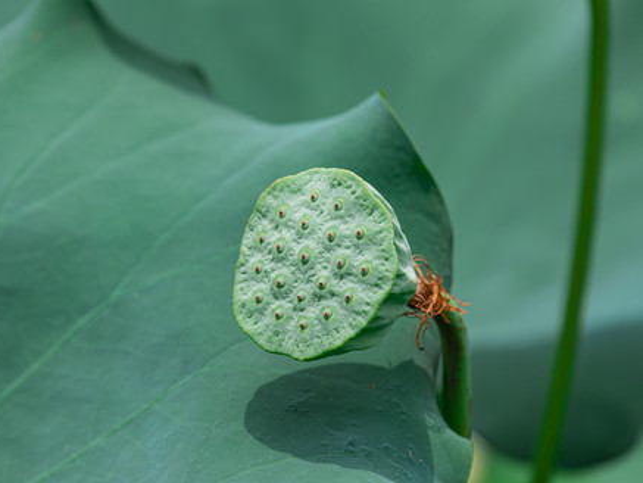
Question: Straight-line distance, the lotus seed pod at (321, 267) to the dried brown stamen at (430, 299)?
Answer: Around 66mm.

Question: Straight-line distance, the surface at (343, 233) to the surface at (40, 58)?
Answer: Around 302mm.

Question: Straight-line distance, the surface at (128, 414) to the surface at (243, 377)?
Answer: Around 67mm.

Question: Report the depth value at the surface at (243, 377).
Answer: Around 615mm.

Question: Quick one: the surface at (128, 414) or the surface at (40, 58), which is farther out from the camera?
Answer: The surface at (40, 58).

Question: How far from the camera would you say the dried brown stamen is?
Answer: Around 586mm.

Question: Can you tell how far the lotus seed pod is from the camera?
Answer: Around 555mm.

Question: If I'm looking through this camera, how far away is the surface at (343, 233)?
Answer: Around 553mm.

